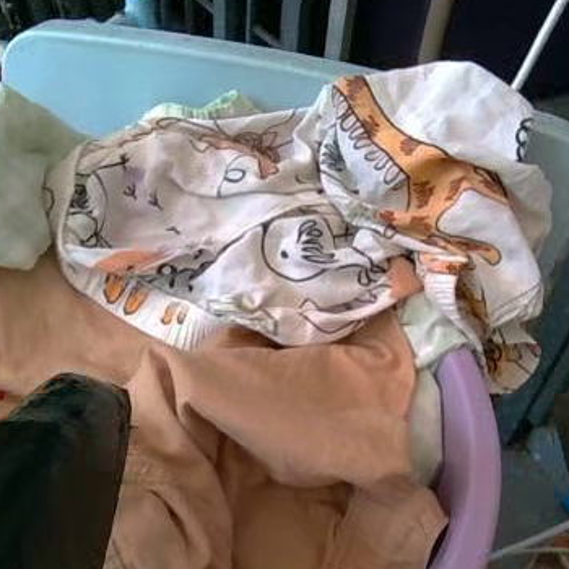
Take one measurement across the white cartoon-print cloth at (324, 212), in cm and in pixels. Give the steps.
Physical size ≈ 26.5 cm
Opposite edges: (46, 189), (545, 232)
Size in pixels = √((545 − 46)² + (232 − 189)²) = 501 px
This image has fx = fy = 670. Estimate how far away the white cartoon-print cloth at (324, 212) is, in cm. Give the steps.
Distance from the camera = focal length × physical size / size in pixels = 670 × 26.5 / 501 = 35.4 cm
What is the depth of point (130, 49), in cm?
39.7
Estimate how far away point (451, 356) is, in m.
0.315
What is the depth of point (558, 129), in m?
0.366
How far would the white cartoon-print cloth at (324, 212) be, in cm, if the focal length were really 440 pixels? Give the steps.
Distance from the camera = focal length × physical size / size in pixels = 440 × 26.5 / 501 = 23.3 cm
